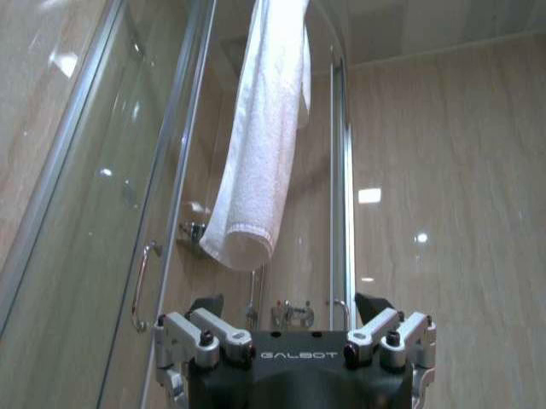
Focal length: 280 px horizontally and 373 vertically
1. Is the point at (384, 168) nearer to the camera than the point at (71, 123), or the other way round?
The point at (71, 123)
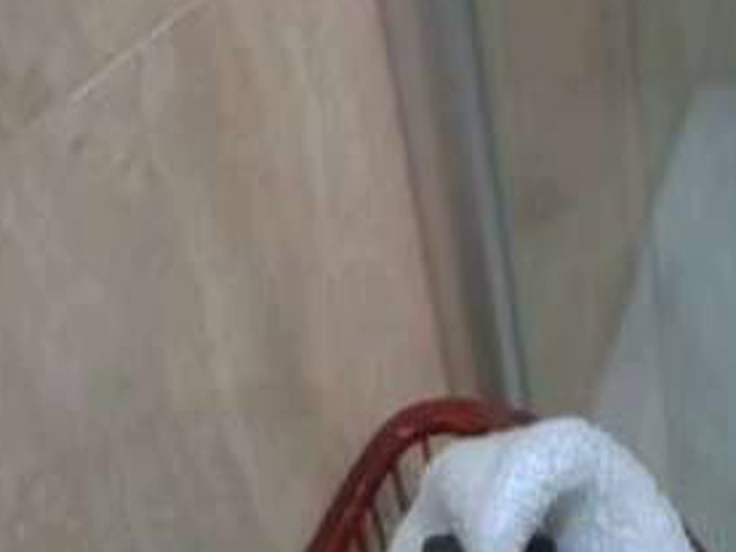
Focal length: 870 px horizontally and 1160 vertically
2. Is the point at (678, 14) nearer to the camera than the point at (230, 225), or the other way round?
The point at (230, 225)
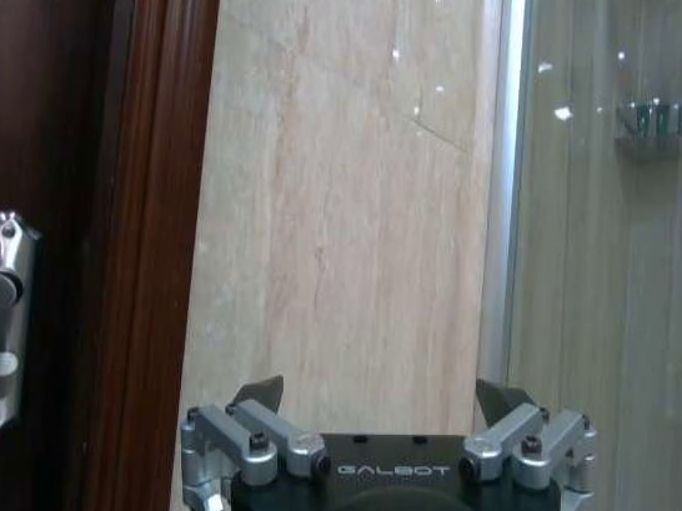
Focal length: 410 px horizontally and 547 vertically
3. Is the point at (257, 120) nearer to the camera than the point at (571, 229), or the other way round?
The point at (257, 120)
